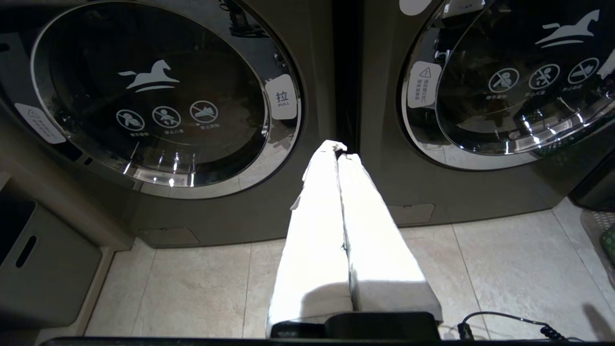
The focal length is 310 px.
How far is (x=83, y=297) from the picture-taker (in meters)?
0.947

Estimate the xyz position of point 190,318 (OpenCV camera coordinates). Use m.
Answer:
(-0.346, 0.424, 0.937)

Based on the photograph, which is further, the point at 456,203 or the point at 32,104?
the point at 456,203

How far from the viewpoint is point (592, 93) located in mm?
651

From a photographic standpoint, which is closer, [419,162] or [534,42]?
[534,42]

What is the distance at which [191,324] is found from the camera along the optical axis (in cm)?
92.7

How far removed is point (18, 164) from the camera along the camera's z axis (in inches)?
27.78

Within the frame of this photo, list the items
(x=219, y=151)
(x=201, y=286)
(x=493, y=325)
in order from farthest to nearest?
1. (x=201, y=286)
2. (x=493, y=325)
3. (x=219, y=151)

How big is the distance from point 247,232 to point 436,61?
0.711 m

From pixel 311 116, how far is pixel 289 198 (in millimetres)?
291

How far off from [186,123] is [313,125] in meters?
0.260

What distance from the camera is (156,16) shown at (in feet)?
1.563

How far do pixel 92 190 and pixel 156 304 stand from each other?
410 millimetres

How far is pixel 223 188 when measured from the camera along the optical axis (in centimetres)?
79.1

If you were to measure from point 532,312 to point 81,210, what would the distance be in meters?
1.253

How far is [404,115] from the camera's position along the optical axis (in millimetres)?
646

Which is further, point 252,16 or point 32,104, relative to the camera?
point 32,104

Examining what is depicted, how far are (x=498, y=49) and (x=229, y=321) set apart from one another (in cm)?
92.8

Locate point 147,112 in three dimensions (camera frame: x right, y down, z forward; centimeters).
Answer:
(-30.6, -12.1, 61.1)

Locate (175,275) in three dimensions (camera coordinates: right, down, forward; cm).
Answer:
(-42.5, 32.1, 102.3)

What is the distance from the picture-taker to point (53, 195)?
799mm

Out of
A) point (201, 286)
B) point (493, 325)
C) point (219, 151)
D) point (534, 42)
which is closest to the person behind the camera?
point (534, 42)

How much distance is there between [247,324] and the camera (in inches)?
35.88
